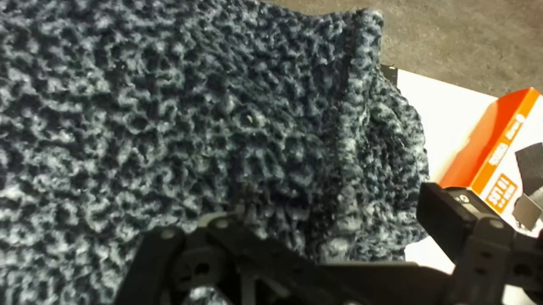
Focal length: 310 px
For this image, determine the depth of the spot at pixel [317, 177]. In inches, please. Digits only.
6.8

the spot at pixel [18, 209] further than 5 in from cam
Yes.

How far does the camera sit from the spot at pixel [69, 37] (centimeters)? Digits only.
17.8

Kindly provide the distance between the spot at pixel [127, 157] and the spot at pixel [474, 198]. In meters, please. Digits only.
0.328

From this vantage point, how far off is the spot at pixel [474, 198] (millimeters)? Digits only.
321

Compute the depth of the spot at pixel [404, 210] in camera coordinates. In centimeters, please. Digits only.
22.9

